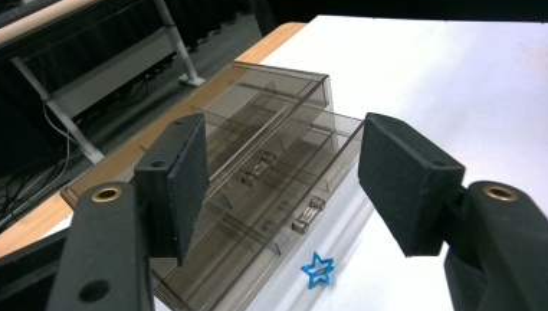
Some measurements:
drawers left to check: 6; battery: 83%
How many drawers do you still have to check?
6 drawers

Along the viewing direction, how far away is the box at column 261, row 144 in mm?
255 millimeters

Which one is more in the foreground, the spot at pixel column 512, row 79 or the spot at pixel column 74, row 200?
the spot at pixel column 74, row 200

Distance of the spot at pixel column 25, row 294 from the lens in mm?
61 millimeters

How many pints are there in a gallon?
There are eight pints in a gallon.

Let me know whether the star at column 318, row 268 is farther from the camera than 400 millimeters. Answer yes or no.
no

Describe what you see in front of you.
My two dark gripper fingers are open over a white tabletop with a wooden-looking edge. Between them is a clear, smoky plastic unit with compartments and small clear handles, and a blue star outline lies beside it. Behind the table on the left there is a darker area with metal legs and cables.

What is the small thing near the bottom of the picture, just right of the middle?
A blue star outline

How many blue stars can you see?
Just one

